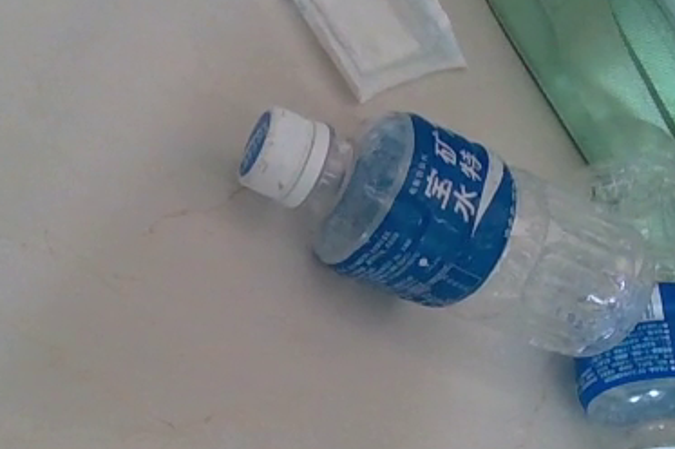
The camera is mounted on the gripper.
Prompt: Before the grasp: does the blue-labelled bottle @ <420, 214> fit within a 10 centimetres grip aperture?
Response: yes

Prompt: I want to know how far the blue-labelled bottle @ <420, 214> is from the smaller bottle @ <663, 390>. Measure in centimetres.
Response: about 13.5 centimetres

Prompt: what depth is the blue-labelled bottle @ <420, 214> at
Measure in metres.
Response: about 0.234 metres

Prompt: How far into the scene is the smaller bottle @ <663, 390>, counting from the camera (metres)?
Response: about 0.283 metres

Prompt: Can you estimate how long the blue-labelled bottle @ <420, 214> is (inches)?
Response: about 6.4 inches

